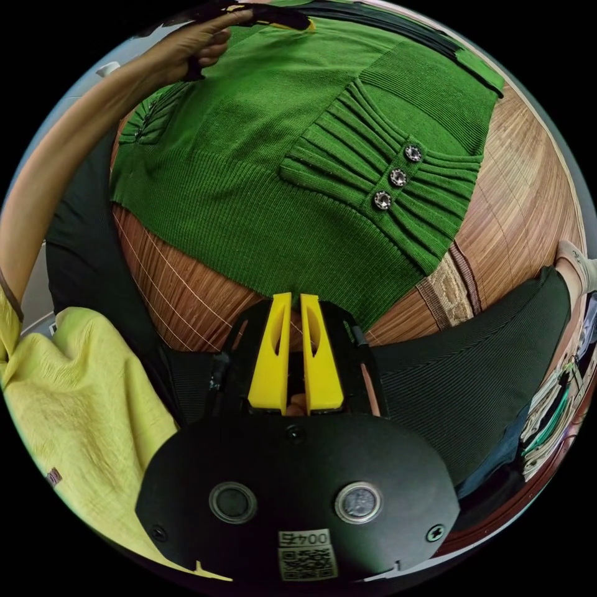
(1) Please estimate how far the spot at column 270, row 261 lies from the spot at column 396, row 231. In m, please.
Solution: 0.112
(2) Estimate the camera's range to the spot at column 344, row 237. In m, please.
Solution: 0.134
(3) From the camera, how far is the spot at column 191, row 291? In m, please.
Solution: 0.197
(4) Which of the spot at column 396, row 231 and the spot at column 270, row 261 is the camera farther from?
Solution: spot at column 270, row 261
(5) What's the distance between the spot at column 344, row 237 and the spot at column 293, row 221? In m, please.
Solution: 0.045
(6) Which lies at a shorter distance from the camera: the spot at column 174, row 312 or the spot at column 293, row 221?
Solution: spot at column 293, row 221
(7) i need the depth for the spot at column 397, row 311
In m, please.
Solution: 0.164
